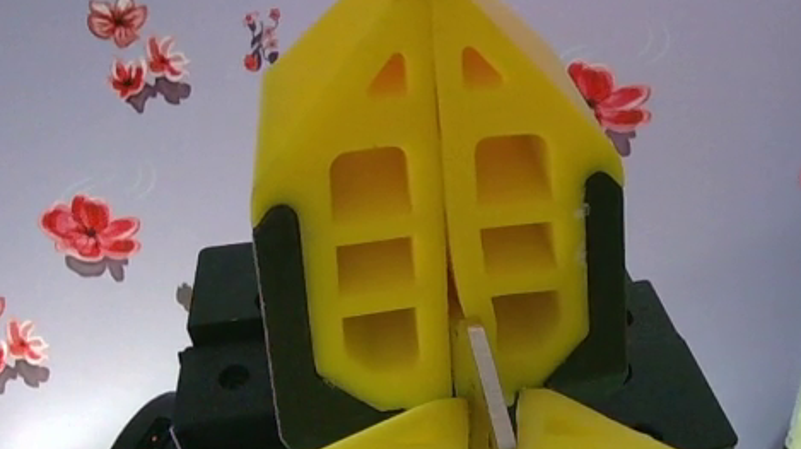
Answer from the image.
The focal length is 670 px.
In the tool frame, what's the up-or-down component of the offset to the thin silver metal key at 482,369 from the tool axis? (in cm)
Up by 1.2 centimetres.

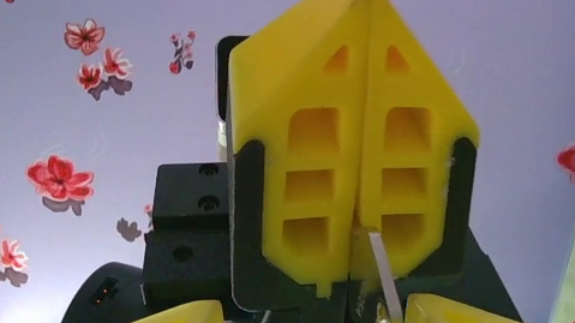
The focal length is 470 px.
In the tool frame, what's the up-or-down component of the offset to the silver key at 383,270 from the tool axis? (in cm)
Up by 1.2 centimetres.

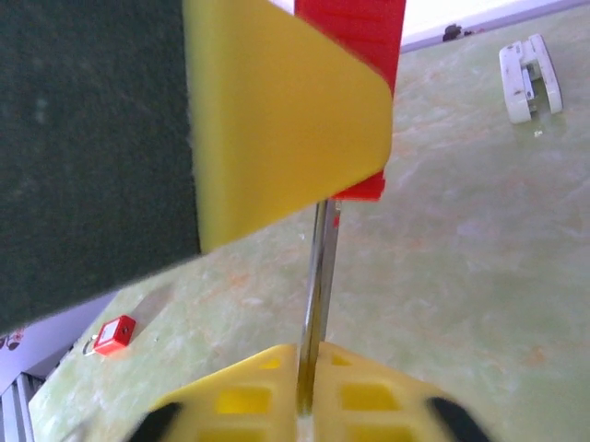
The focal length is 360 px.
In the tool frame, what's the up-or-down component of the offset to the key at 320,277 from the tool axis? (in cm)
Up by 2.4 centimetres.

